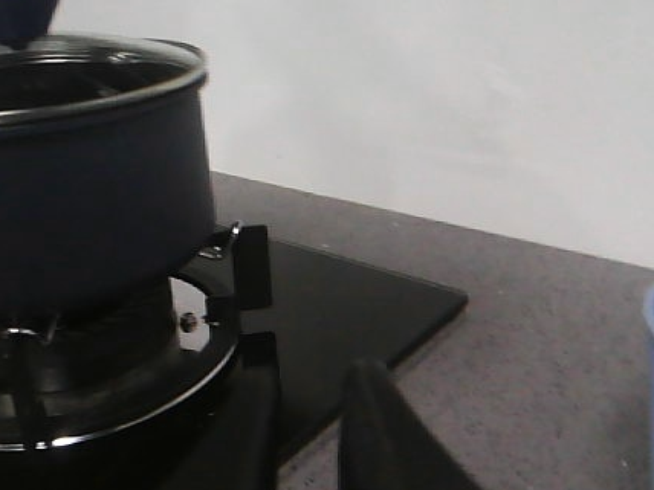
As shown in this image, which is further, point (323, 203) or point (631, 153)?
point (323, 203)

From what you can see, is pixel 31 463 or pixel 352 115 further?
pixel 352 115

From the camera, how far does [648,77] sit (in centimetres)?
44.1

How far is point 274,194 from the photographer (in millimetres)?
633

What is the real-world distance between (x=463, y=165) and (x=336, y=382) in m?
0.23

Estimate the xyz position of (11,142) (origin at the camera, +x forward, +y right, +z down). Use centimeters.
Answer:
(27.8, -11.8, -3.8)

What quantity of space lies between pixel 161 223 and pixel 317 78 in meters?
0.28

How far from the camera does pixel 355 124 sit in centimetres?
56.9

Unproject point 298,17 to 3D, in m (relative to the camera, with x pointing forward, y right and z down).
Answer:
(0.561, -0.021, -0.173)

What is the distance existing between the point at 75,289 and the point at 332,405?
0.13 m

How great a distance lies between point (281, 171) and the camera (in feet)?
2.05

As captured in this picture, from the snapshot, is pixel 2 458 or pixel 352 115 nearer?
pixel 2 458

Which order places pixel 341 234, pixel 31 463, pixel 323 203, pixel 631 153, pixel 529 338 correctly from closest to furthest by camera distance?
pixel 31 463
pixel 529 338
pixel 631 153
pixel 341 234
pixel 323 203

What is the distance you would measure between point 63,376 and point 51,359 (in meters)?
0.01

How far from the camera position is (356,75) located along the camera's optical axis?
552 mm

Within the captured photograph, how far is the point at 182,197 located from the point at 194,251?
3.2cm

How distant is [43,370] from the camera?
33.8cm

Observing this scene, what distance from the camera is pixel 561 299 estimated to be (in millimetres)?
444

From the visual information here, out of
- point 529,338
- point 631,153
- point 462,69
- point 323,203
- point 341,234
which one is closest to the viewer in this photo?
point 529,338

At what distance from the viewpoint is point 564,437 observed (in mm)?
335

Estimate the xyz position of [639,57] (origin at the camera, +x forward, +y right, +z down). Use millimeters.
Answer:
(440, 183, -110)

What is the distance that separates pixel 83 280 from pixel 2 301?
0.105 ft

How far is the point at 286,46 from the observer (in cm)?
57.7
